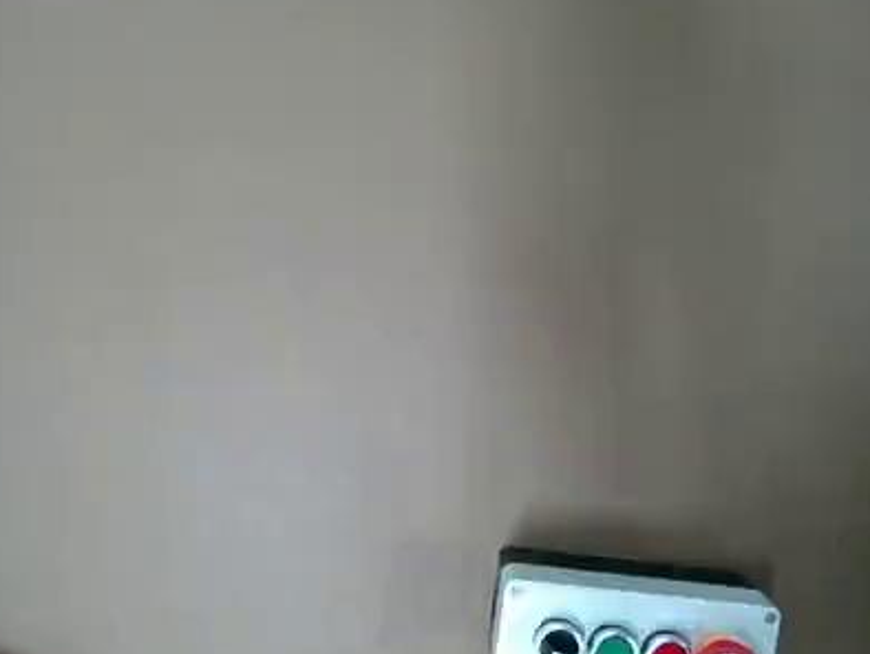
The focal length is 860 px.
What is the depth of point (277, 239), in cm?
56.0
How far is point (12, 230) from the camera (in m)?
0.562
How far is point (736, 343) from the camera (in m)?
0.564
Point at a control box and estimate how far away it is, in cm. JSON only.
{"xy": [581, 621], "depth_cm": 52.3}
